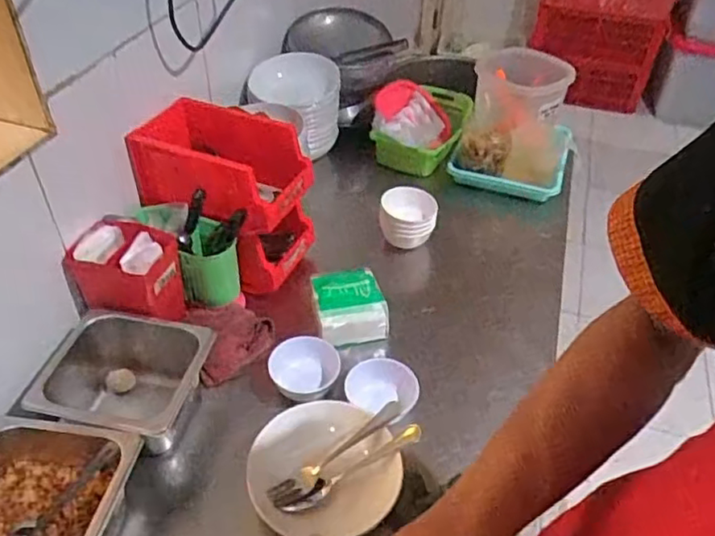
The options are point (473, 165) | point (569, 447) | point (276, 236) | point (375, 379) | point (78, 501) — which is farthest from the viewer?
point (473, 165)

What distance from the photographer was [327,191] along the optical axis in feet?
4.358

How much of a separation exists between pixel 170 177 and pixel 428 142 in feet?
1.792

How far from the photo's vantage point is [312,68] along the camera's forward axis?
3.875 ft

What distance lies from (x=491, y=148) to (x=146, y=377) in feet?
2.405

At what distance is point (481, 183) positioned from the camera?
46.22 inches

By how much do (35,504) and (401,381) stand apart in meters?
0.444

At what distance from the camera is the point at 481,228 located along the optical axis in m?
1.124

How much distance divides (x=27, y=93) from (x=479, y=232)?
2.430 ft

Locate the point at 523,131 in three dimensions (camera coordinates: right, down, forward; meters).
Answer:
(0.316, -0.259, 1.172)

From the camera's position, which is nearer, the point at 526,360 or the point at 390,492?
the point at 390,492

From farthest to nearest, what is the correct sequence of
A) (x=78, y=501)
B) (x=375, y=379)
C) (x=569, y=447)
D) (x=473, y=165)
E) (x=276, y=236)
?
(x=473, y=165) > (x=276, y=236) > (x=375, y=379) > (x=78, y=501) > (x=569, y=447)

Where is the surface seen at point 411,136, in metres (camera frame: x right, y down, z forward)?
(0.104, -0.257, 1.203)

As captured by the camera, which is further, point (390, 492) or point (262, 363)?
point (262, 363)

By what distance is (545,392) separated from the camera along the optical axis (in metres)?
0.418

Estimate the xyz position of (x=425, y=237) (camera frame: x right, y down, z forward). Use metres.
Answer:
(0.117, -0.053, 1.059)

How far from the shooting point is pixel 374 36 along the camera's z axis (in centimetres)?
149.0

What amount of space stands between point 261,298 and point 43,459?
0.393m

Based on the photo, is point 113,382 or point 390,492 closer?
point 390,492

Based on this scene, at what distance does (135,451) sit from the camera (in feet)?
2.129

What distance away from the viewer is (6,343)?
0.787 m

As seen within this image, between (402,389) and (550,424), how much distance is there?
407 mm

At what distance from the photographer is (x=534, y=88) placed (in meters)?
1.190
